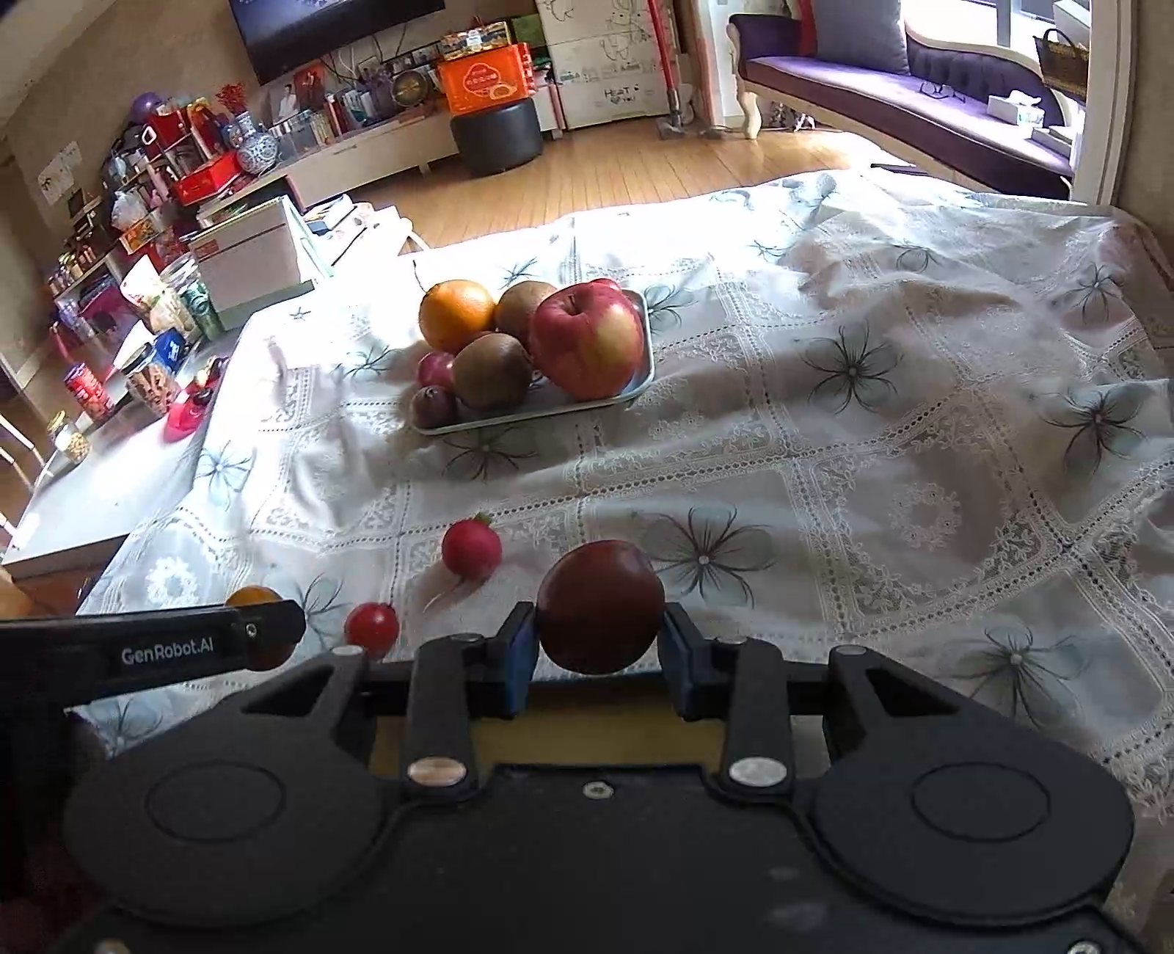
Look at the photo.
Let me know whether the apple at 585,332 exceeds 10 centimeters in width.
1. Yes
2. No
Answer: 2
Work out how far the orange fruit at 458,306 is from the tray at 544,402.
1. 36.0 centimeters
2. 11.8 centimeters
3. 20.6 centimeters
Answer: 2
Which is the closer of the two, the apple at 585,332 or the tray?
1. the tray
2. the apple
Answer: 2
How far is the radish at 470,548 from me, looking through this camera?
1. 66.2 centimeters
2. 31.9 centimeters
Answer: 2
